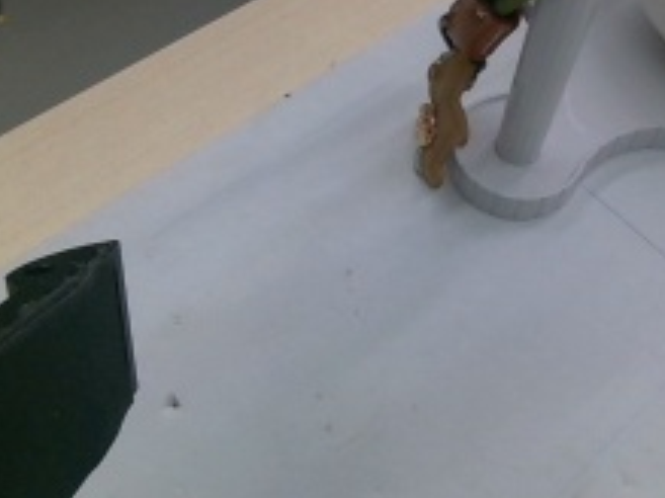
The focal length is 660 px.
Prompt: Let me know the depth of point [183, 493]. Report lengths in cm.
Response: 23.8 cm or so.

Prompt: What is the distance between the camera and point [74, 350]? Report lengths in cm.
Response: Somewhere near 7.6 cm.

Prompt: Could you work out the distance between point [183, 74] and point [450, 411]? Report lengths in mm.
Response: roughly 221 mm

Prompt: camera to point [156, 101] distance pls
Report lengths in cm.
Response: Around 34.1 cm.

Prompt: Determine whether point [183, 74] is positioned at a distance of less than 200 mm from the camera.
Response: no

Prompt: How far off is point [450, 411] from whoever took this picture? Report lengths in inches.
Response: Its depth is about 9.7 in.

